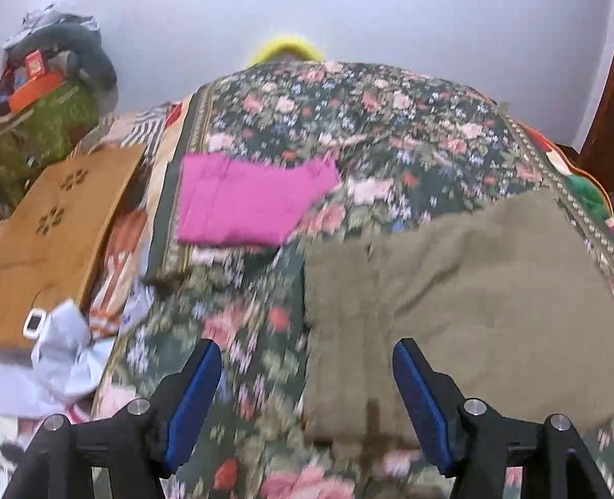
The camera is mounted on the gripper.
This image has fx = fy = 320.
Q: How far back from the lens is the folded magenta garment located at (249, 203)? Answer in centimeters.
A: ~43.6 centimeters
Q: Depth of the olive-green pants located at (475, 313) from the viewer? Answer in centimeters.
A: ~20.0 centimeters
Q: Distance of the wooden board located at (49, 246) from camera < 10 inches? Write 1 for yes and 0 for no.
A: 0
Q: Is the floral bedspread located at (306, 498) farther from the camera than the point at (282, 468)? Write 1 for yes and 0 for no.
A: 0
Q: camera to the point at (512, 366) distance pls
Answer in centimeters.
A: ~16.2 centimeters
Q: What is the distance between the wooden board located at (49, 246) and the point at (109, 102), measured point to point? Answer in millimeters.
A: ~1276 millimeters
